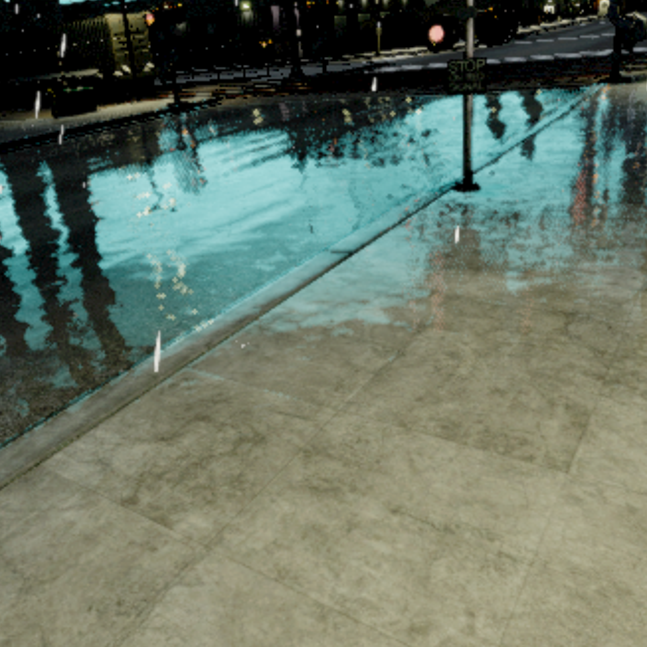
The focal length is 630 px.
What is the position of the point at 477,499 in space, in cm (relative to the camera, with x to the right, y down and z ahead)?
(70, 81, 313)

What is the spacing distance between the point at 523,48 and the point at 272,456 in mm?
45904

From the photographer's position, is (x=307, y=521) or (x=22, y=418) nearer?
(x=307, y=521)

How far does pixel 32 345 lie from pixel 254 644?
408 cm

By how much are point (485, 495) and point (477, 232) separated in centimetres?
412

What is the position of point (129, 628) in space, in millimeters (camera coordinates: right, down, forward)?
(-783, 1197, 2529)

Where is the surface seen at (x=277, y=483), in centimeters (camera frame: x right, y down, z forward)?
(-25, 80, 329)

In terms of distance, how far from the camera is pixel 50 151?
1783 cm

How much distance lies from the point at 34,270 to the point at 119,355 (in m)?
3.12

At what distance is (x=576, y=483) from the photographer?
3.21 meters

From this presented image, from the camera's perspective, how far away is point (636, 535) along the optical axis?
2.90 m

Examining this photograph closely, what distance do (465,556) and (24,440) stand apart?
2558mm

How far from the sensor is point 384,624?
2.53m

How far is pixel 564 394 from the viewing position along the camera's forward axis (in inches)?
154

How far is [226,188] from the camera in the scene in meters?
11.0

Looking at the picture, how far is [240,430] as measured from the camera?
12.2 ft

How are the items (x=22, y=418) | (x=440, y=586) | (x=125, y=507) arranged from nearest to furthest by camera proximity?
(x=440, y=586)
(x=125, y=507)
(x=22, y=418)

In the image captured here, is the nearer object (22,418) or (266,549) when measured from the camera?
(266,549)

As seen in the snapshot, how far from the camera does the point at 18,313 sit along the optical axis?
631 cm

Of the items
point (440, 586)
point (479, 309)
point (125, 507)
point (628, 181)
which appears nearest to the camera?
point (440, 586)

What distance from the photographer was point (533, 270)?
572 centimetres

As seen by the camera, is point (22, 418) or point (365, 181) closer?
point (22, 418)

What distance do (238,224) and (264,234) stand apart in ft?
2.37
